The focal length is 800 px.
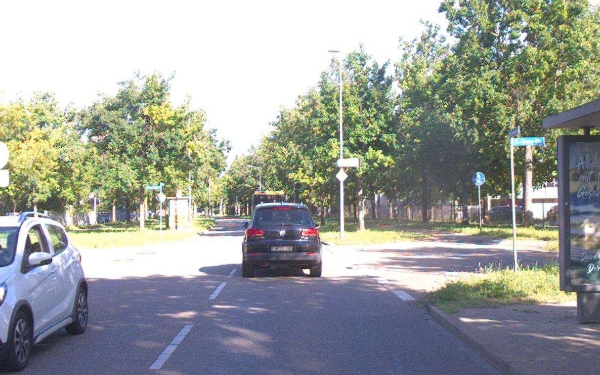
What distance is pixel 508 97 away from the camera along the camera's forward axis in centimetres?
3760

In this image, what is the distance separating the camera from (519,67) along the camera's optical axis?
126ft

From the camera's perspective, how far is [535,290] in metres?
13.3

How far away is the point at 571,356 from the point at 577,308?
12.3 ft

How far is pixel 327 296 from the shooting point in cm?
1425

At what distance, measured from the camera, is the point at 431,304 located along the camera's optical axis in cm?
1290

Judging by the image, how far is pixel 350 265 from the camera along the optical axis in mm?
22024

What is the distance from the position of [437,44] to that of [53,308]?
57.7 meters

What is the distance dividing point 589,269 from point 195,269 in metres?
13.1

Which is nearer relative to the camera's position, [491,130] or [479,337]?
[479,337]

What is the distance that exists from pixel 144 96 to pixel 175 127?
254 centimetres

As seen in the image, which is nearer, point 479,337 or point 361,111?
point 479,337

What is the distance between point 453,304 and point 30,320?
6520 millimetres

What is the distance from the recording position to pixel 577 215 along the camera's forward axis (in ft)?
32.6

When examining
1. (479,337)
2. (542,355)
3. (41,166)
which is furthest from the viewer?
(41,166)

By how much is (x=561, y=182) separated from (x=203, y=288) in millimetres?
8029

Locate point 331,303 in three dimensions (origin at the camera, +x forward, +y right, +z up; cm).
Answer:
(1322, 52, -184)

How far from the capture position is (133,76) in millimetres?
51223

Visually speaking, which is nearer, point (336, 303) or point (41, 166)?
point (336, 303)

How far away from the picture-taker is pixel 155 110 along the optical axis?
47.1 meters

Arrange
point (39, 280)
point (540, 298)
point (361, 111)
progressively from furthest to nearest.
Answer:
1. point (361, 111)
2. point (540, 298)
3. point (39, 280)

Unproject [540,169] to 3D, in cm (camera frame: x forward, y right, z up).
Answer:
(4566, 1379, 100)

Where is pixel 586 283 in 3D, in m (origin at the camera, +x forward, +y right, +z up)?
(9.90, 3.58, -1.14)
